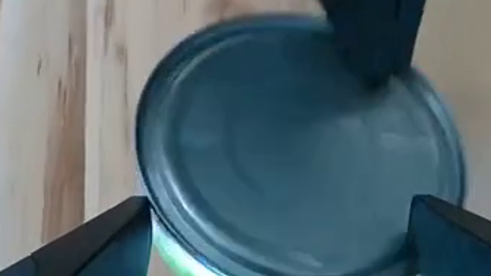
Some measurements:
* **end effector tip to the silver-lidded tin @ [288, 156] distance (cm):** 1.7
